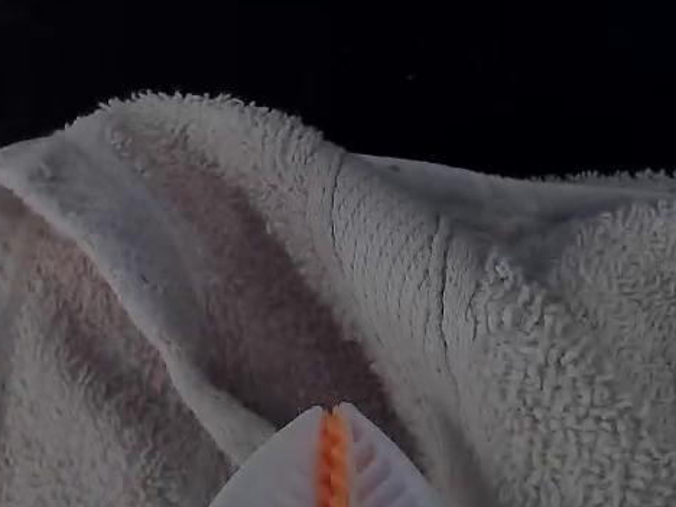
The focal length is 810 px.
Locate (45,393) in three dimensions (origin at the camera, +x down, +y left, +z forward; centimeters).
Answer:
(2.6, 5.6, 14.2)

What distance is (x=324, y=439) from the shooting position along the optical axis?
111mm

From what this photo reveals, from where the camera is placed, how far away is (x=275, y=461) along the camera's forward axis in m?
0.109

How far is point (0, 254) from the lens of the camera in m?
0.144

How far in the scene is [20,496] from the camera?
14.9 centimetres

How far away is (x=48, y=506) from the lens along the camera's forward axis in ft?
0.486

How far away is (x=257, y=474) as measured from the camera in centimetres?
10.7

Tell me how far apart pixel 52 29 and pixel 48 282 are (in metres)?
0.161

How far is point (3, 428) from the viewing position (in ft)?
0.487

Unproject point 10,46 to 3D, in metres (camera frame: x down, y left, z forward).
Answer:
(-0.085, 0.131, 0.287)

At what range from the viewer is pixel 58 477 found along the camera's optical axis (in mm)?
146

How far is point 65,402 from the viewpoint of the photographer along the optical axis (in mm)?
142

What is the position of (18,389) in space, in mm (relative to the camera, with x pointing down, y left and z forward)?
(26, 64, 146)
